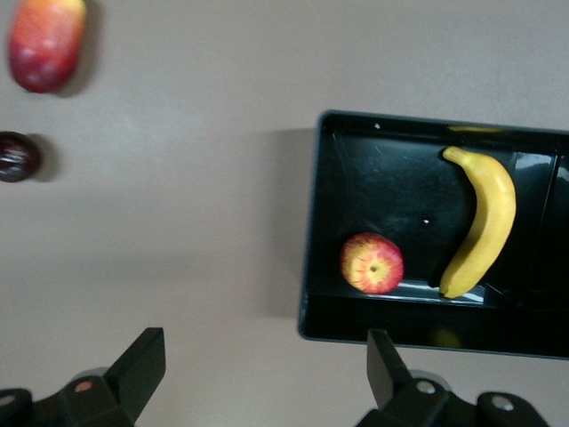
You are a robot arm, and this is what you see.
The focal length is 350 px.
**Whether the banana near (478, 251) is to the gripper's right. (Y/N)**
Y

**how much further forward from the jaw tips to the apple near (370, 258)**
9.0 inches

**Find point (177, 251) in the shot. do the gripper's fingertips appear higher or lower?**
lower

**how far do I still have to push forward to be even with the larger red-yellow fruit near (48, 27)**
8.6 inches

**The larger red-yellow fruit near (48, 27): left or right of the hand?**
left

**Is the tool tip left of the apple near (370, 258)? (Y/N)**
Y

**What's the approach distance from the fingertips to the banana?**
9.9 inches

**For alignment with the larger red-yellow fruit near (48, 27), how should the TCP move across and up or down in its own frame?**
left: 9.5 inches and up: 9.6 inches

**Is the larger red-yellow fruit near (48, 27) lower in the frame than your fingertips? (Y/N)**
N

